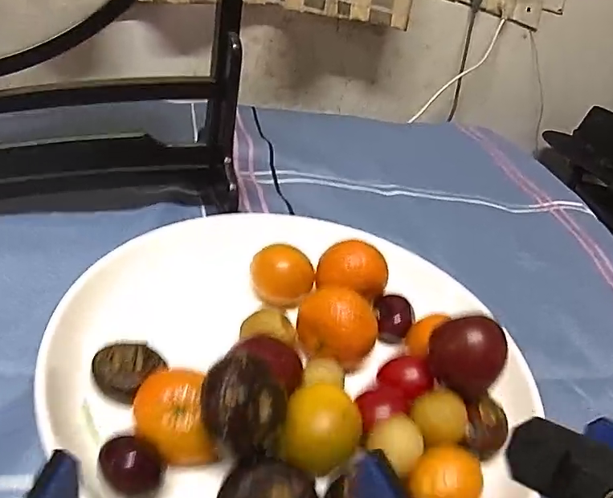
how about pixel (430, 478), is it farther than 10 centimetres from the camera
Yes.
